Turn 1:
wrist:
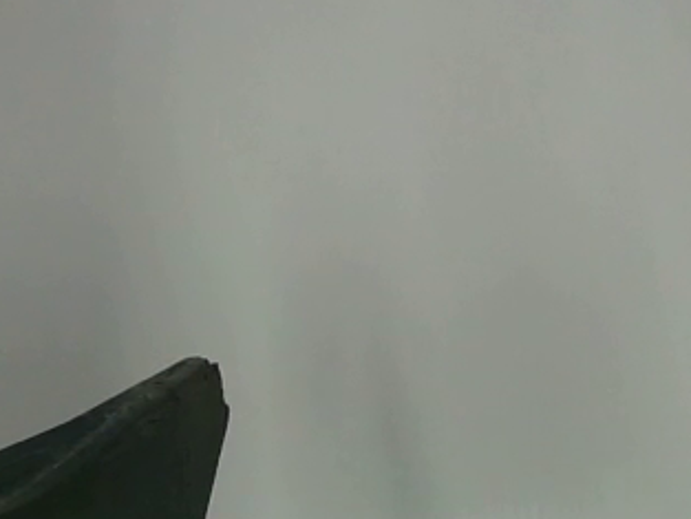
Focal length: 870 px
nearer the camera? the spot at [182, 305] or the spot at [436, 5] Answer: spot at [182, 305]
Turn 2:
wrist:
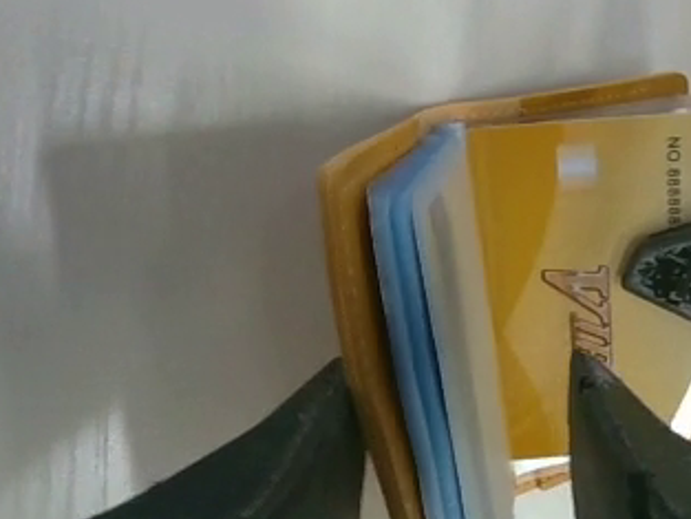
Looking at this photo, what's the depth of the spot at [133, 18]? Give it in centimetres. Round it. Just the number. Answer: 15
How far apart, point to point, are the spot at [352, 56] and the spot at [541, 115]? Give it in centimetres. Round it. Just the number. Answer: 5
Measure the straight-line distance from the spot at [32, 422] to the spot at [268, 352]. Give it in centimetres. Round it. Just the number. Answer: 5
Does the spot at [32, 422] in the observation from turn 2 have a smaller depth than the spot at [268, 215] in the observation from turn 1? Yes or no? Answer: Yes.
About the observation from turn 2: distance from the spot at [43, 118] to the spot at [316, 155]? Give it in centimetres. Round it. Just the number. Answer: 5
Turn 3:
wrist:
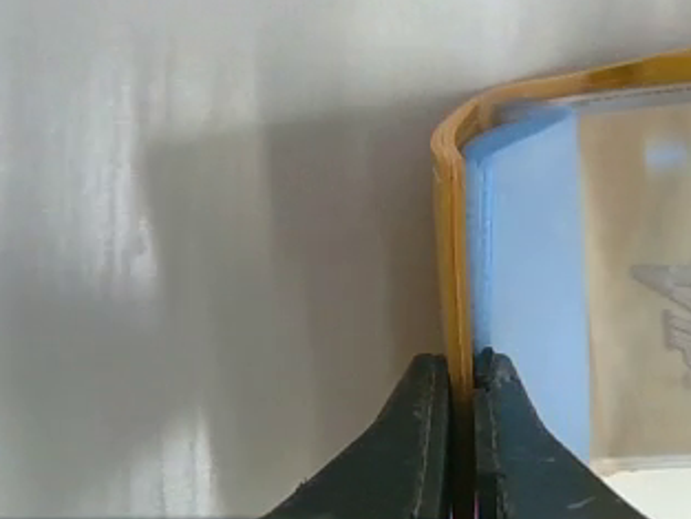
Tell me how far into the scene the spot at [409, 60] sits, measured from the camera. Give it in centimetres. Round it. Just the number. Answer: 17
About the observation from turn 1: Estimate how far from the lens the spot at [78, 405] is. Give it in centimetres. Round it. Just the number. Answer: 31
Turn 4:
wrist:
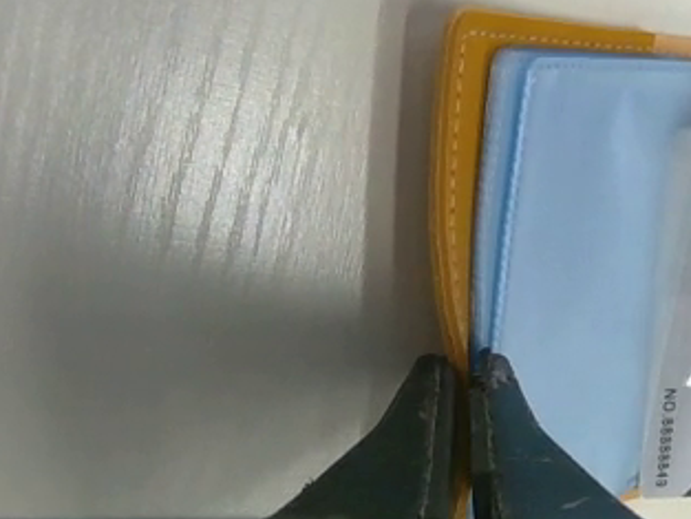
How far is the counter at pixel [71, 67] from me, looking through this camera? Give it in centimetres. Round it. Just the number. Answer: 11
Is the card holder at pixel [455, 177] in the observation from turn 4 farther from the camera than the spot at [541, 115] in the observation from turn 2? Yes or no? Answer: No.
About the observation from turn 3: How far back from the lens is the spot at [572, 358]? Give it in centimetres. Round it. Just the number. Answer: 17
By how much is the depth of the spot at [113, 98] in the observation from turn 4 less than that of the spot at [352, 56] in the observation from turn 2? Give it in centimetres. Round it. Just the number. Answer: 6
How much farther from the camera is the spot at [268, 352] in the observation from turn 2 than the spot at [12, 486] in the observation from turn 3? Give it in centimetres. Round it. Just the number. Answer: 3
